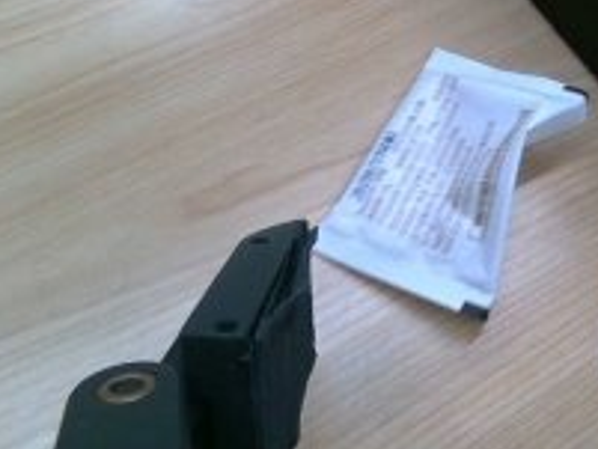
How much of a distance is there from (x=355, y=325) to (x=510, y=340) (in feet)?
0.120

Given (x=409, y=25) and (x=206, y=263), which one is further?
(x=409, y=25)

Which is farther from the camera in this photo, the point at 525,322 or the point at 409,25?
the point at 409,25

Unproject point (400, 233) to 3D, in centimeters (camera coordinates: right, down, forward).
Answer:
(2.4, 0.2, 15.3)

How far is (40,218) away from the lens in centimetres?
15.9

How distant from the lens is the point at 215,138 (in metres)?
0.168

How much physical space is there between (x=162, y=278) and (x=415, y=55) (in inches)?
3.57

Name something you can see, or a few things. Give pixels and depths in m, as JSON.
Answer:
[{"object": "white sachet", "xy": [447, 173], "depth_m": 0.158}]

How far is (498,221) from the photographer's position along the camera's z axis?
5.63 inches

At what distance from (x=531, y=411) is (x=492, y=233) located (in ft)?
0.136

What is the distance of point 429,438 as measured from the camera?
5.41 inches

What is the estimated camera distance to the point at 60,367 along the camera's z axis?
145mm

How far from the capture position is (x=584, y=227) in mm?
157

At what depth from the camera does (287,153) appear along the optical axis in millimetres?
166

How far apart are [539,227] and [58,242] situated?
0.115 meters

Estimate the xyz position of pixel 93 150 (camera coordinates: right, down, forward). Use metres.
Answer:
(-0.048, -0.018, 0.166)

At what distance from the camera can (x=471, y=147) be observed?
15.7 centimetres
